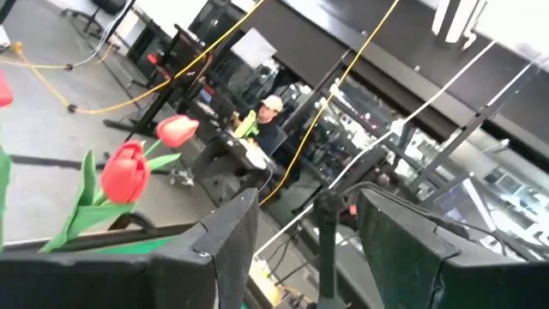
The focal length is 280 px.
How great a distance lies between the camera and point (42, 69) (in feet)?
8.24

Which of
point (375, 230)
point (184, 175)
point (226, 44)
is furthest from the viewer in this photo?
point (226, 44)

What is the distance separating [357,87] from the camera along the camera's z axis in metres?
3.45

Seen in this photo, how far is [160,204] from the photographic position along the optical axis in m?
2.21

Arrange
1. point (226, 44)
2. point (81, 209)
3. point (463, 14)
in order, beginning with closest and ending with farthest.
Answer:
point (81, 209), point (463, 14), point (226, 44)

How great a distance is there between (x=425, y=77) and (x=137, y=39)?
13.102ft

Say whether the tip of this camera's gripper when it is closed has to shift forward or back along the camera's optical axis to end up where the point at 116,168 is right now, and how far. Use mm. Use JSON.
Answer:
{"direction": "forward", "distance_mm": 72}

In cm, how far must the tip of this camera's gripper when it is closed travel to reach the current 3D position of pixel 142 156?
13.4

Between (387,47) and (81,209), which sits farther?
(387,47)

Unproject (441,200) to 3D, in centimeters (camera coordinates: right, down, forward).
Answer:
(51.0, 13.4, 85.8)

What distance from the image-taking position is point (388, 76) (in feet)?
10.35

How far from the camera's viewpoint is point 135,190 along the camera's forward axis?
19.0 cm

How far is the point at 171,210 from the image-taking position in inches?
88.37

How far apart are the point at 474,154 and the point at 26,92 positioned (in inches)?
165.60

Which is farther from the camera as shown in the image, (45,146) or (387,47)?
(387,47)

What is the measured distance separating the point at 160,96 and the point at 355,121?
2261 mm

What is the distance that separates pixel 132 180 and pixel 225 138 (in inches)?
77.91

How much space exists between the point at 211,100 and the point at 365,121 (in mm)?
1897

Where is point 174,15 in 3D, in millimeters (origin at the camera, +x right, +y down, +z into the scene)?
(-1468, -2024, 3953)

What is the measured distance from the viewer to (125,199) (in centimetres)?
19.2

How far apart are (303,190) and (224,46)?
2.27m

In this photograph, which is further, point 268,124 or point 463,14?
point 268,124

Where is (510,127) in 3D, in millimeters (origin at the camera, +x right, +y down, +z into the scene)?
(2284, -292, 2689)

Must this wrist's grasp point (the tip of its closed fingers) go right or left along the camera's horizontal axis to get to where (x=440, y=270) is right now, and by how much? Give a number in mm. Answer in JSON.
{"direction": "right", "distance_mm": 23}

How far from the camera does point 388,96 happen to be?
316.9cm

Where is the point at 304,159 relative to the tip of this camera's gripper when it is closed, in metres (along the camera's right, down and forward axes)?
(0.360, 0.006, 3.592)

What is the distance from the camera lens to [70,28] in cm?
382.5
